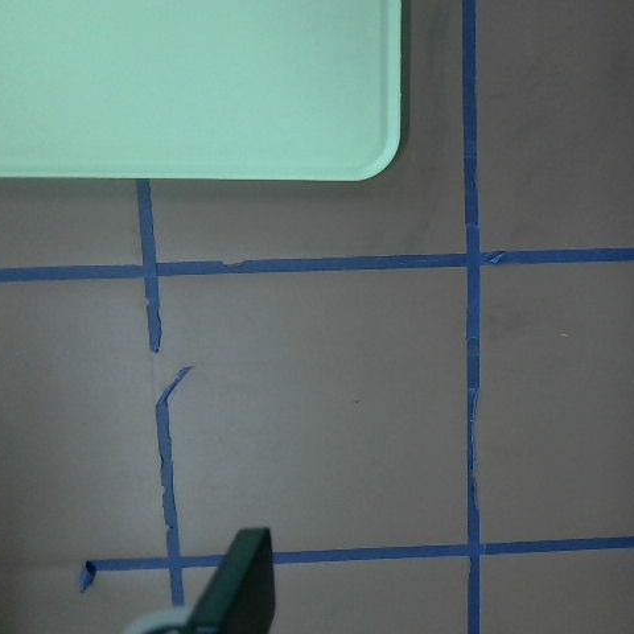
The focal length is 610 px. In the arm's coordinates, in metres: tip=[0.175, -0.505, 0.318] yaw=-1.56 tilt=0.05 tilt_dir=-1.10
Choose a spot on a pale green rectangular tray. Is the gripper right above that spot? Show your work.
Pale green rectangular tray: at (135, 89)
Spot straight below the gripper: (410, 358)
Error right in the picture ≈ -0.194 m
Error up in the picture ≈ 0.204 m
Picture right, in the arm's axes = (cos(yaw), sin(yaw)) = (cos(-1.56), sin(-1.56)) = (0.011, -1.000)
Picture up, in the arm's axes = (-sin(yaw), cos(yaw)) = (1.000, 0.011)
Move = error right × picture right + error up × picture up = -0.194 × (0.011, -1.000) + 0.204 × (1.000, 0.011) = (0.202, 0.196) m
Target = tip + move = (0.175, -0.505) + (0.202, 0.196) = (0.377, -0.309) m
Distance to move = √(0.202² + 0.196²) = 0.281 m
Lined up (within 0.02 m)? 0.281 ≥ 0.02, so no
